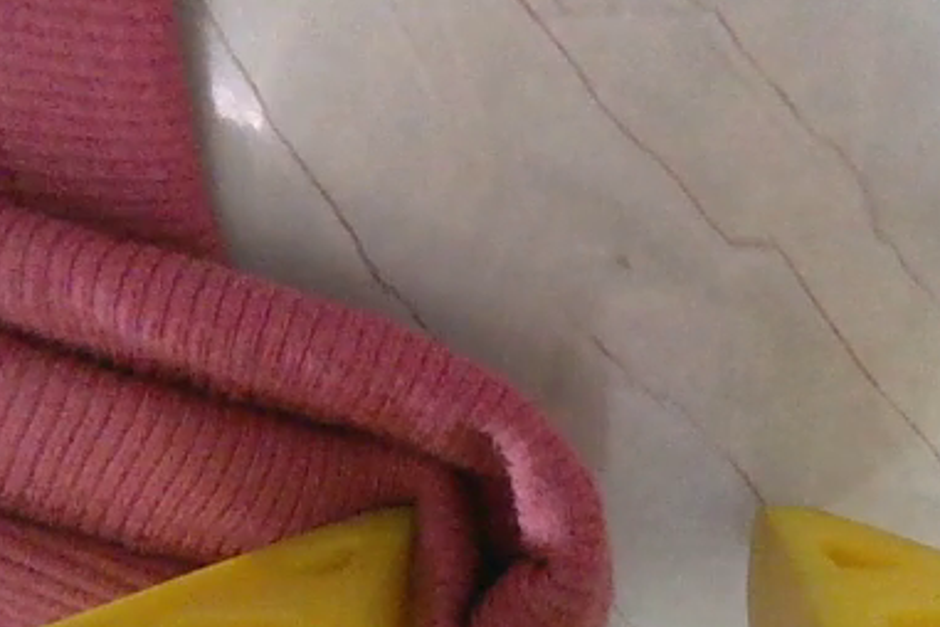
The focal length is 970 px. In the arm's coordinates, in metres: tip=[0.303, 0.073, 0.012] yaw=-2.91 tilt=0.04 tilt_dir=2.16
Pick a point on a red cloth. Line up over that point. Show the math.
Red cloth: pixel (57, 411)
Spot straight below the gripper: (591, 559)
Error right in the picture ≈ -0.044 m
Error up in the picture ≈ 0.023 m
Picture right, in the arm's axes = (cos(yaw), sin(yaw)) = (cos(-2.91), sin(-2.91)) = (-0.973, -0.230)
Picture up, in the arm's axes = (-sin(yaw), cos(yaw)) = (0.230, -0.973)
Move = error right × picture right + error up × picture up = -0.044 × (-0.973, -0.230) + 0.023 × (0.230, -0.973) = (0.048, -0.012) m
Target = tip + move = (0.303, 0.073) + (0.048, -0.012) = (0.351, 0.061) m
Distance to move = √(0.048² + (-0.012)²) = 0.049 m
Lined up before the move (within 0.02 m)? 0.049 ≥ 0.02, so no
